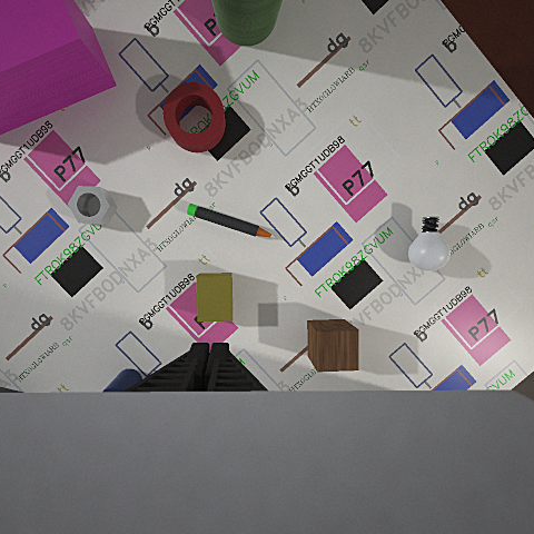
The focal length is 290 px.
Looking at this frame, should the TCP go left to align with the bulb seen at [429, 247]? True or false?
False.
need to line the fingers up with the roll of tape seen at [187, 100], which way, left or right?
Left.
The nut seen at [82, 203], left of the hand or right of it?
Left.
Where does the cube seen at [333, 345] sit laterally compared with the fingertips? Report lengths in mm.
93 mm to the right.
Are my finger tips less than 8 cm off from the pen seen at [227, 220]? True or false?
False.
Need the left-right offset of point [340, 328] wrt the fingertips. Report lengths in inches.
4.0 in to the right.
